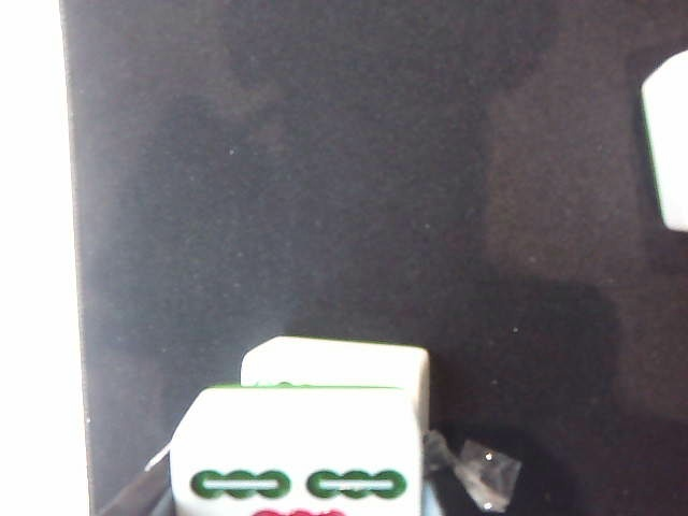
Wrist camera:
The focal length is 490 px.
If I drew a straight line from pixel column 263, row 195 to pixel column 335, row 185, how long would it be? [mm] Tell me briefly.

The distance of pixel column 263, row 195 from pixel column 335, row 185 is about 22 millimetres.

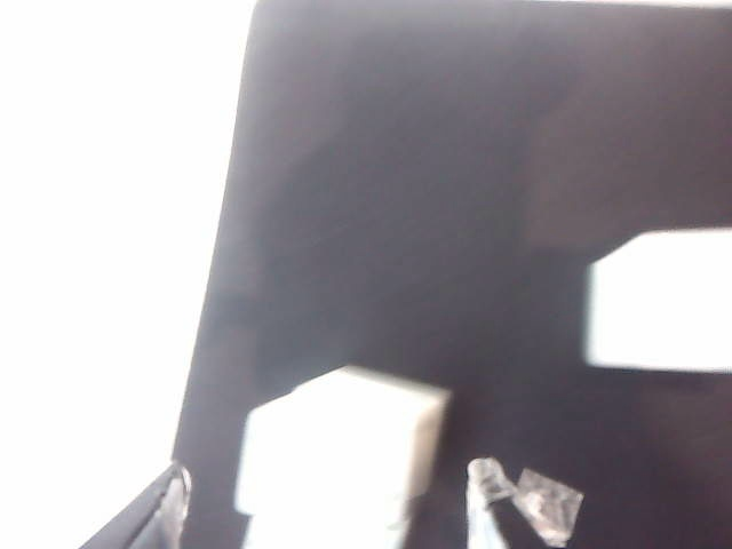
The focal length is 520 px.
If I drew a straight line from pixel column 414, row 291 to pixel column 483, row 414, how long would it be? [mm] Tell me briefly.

The distance of pixel column 414, row 291 from pixel column 483, row 414 is about 51 millimetres.

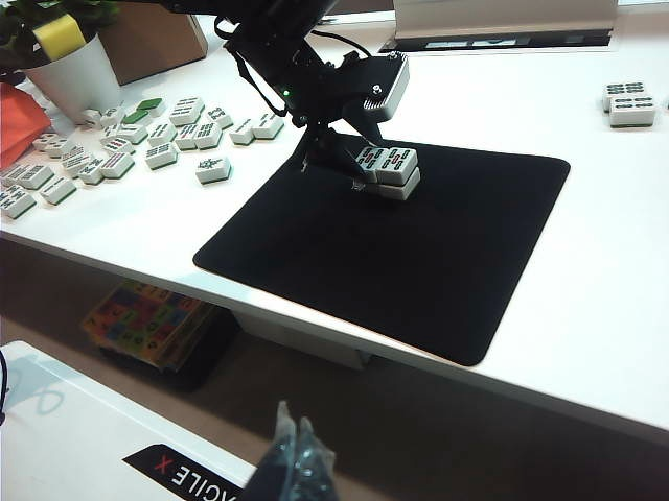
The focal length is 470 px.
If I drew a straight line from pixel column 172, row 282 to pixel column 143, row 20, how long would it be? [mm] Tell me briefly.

The distance of pixel column 172, row 282 from pixel column 143, row 20 is about 713 millimetres.

